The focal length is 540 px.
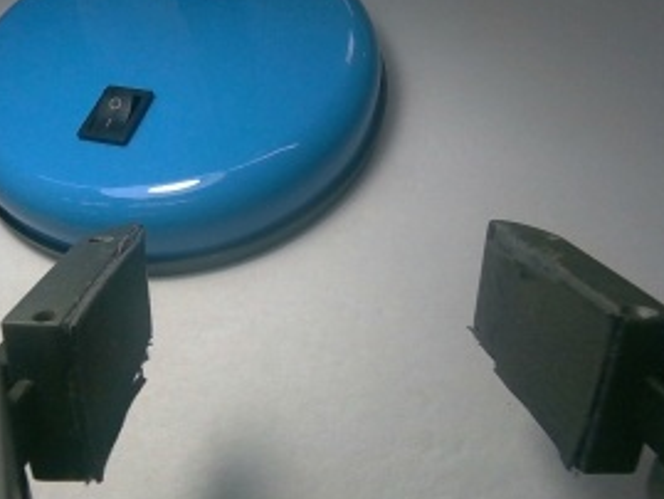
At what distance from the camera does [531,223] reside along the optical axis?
0.536ft

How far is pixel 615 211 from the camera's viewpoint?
0.547 feet

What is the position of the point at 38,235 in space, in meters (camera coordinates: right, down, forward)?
(-0.089, -0.004, 0.154)

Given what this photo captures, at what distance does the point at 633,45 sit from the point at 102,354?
214 mm

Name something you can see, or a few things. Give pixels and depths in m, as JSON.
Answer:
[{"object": "black rocker switch", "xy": [117, 112], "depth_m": 0.150}]

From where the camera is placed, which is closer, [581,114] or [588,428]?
[588,428]

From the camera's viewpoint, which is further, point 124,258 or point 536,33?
point 536,33

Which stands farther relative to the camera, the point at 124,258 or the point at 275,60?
the point at 275,60

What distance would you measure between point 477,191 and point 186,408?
0.348 ft

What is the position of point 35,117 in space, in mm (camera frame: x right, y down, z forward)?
(-89, -40, 153)

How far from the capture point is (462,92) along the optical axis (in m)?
0.19

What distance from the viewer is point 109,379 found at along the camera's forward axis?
0.247 feet

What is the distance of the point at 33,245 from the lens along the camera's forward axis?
0.511 ft

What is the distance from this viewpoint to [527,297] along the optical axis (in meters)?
0.09

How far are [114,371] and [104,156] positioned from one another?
86 millimetres

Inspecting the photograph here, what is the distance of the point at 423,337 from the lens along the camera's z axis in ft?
0.47

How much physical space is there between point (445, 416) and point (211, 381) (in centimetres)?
5.9

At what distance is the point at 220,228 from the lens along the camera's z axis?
14.6 cm
